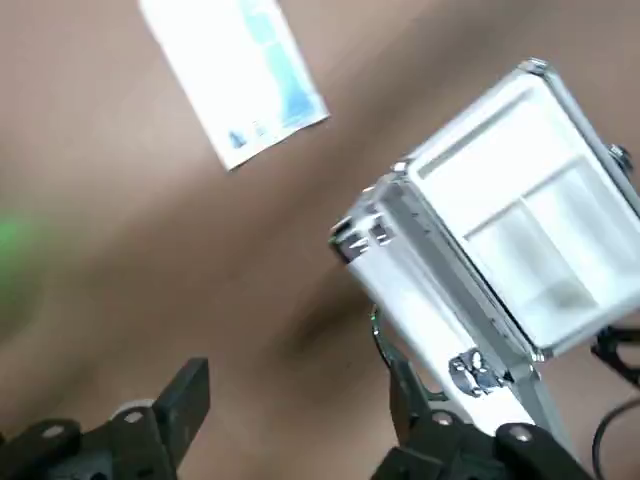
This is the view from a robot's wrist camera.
<question>camera to the partition at (530, 241) longer than camera to the point at (220, 92)?</question>
<answer>Nope</answer>
<question>Work out how far the point at (52, 53) is from the camera's viewpoint. Report lengths in millimeters. Leave out the unit.</question>
<answer>509</answer>
<question>Compute the norm of the vector from the point at (254, 322) to the partition at (530, 241). Report lengths in millimeters. Leave out the unit.</question>
<answer>365</answer>
